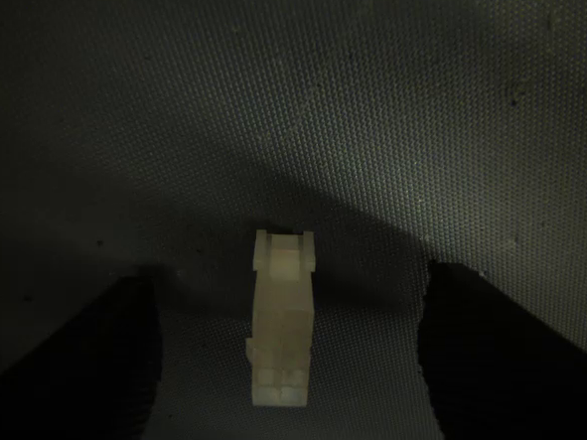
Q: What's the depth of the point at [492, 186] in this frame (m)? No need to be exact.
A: about 0.11 metres
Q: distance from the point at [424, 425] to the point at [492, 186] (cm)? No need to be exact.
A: about 6 centimetres
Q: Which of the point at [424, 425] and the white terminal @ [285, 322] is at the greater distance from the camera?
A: the point at [424, 425]
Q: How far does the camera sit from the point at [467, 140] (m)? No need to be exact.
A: about 0.11 metres
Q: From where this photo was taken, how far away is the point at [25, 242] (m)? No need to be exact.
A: about 0.12 metres
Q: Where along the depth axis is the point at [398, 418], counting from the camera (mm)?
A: about 137 millimetres
